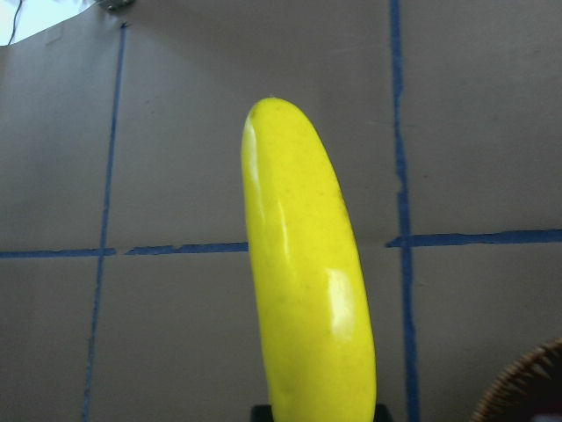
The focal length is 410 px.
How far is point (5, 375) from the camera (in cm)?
59.6
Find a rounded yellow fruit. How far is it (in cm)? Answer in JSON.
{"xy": [313, 308], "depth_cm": 13.3}
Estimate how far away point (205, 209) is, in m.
0.478
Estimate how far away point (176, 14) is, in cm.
56.7
